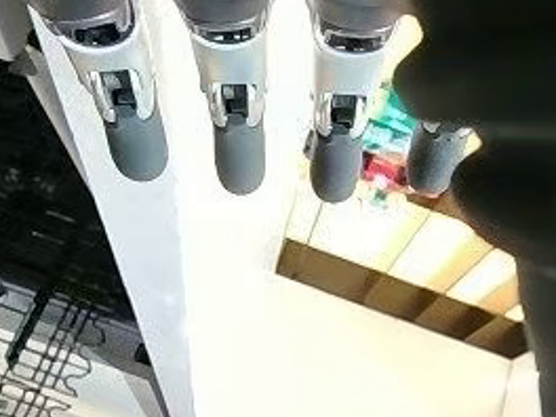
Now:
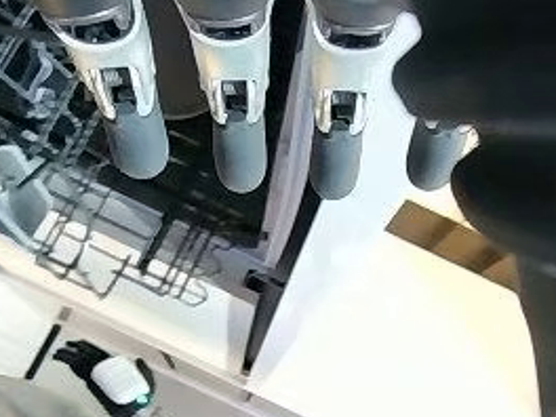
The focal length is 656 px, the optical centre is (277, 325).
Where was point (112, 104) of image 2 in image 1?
on the gripper
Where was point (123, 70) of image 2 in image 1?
on the gripper
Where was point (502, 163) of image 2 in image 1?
on the gripper
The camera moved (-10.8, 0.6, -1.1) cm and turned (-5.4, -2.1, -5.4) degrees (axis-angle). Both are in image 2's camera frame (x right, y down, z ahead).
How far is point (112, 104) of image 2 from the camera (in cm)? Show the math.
Match in image 1: it moves with the camera, so can't triangulate
Depth by eye: about 15.4 cm
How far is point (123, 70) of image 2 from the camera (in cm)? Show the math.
Match in image 1: it moves with the camera, so can't triangulate
Depth by eye: about 14.2 cm
